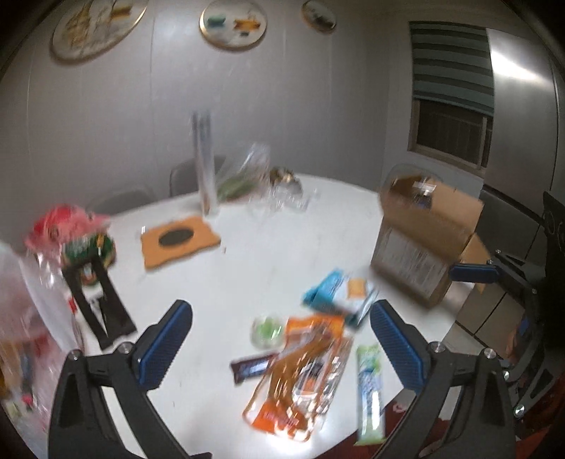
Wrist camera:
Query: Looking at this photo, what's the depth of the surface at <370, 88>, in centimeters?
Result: Around 144.2 centimeters.
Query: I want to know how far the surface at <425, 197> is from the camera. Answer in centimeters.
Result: Somewhere near 34.3 centimeters.
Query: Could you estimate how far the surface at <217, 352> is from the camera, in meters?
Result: The surface at <217, 352> sits about 0.256 meters away.
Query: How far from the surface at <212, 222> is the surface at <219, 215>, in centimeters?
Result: Roughly 4.6 centimeters.
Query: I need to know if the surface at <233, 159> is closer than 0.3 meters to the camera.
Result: no
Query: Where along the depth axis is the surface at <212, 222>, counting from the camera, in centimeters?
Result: About 57.1 centimeters from the camera.
